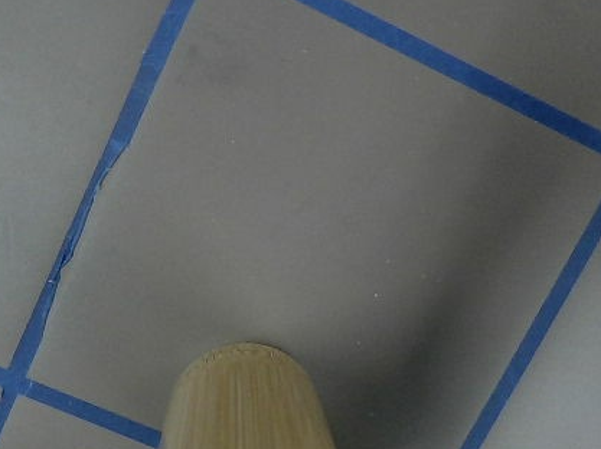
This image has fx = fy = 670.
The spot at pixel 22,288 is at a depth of 0.33 metres.
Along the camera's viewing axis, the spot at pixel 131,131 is 0.32 metres out.
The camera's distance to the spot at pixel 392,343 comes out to 0.35 metres.
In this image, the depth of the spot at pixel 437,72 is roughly 0.33 metres.
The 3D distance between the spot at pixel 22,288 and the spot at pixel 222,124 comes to 0.13 metres.
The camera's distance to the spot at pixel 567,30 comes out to 0.33 metres.
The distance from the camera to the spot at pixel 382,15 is 0.32 metres.
